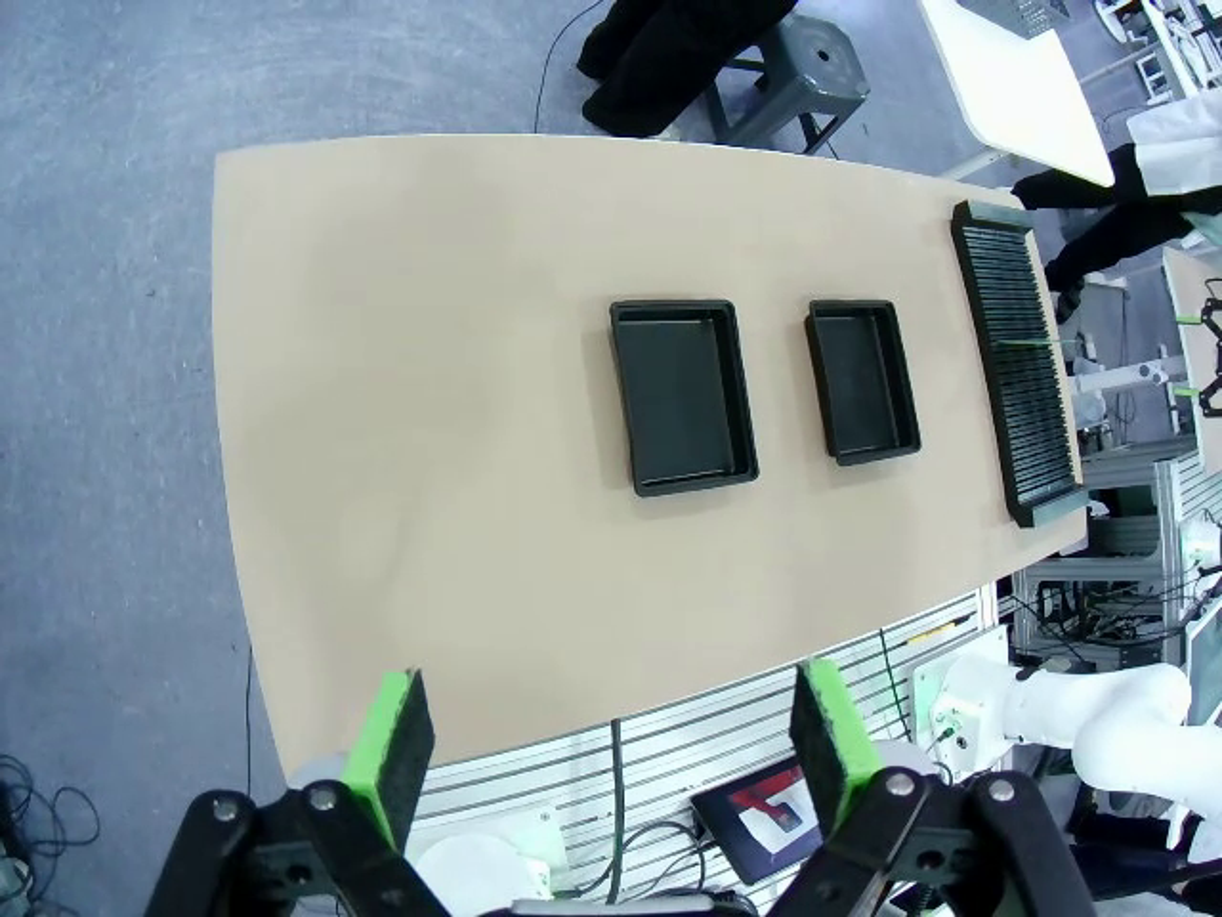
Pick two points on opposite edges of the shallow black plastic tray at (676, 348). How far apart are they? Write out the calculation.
Real size: about 12.8 cm
Edge pixels: (623, 401), (743, 384)
Size in the image = sqrt((743 - 623)^2 + (401 - 384)^2) = 121 px
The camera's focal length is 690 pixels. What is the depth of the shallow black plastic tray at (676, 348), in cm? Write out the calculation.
Distance from the camera = focal length * real size / size in the image = 690 * 12.8 / 121 = 73.0 cm
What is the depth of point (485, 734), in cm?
59.4
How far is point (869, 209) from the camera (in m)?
0.828
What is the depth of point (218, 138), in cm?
128.1
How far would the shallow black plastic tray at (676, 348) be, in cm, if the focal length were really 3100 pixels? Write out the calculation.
Distance from the camera = focal length * real size / size in the image = 3100 * 12.8 / 121 = 327.9 cm
